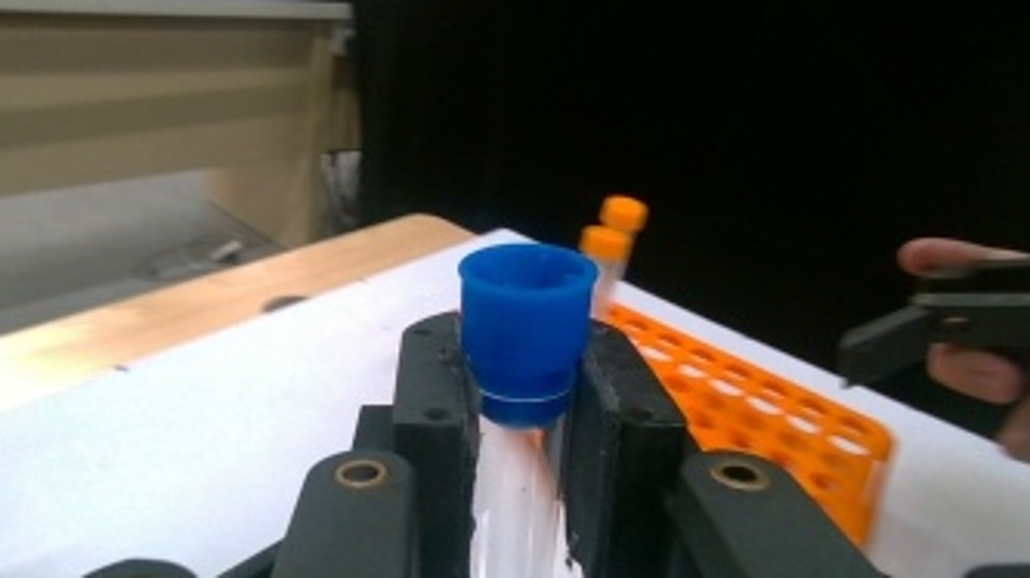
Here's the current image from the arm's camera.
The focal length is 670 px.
Query: In a camera coordinate system whose z axis points into the scene, would the blue-capped tube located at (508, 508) sit at a lower z than the orange cap located at (613, 245)?
Result: yes
Query: Should the camera swing left or right to bring the orange rack located at (750, 412) toward the centre of the view?
Result: right
Query: With focus locked on the orange cap located at (613, 245), does the blue cap located at (533, 338) sit in front of the focus or behind the focus?
Result: in front of the focus
